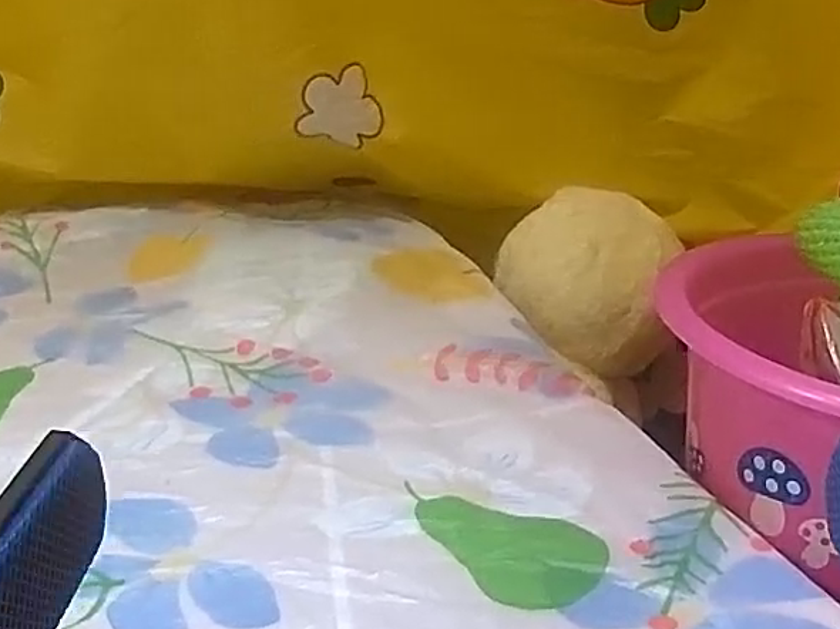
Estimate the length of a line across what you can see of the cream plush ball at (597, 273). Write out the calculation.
Real span ≈ 13.3 cm
Endpoints: (535, 211), (667, 343)
Span in the image = √((667 − 535)² + (343 − 211)²) = 187 px
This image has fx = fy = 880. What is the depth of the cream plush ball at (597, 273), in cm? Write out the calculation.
Depth = focal length × real span ÷ span in the image = 880 × 13.3 ÷ 187 = 62.6 cm
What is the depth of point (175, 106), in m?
0.598
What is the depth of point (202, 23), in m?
0.566
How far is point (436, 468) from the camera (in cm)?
37.9
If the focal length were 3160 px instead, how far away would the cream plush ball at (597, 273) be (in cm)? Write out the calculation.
Depth = focal length × real span ÷ span in the image = 3160 × 13.3 ÷ 187 = 224.7 cm
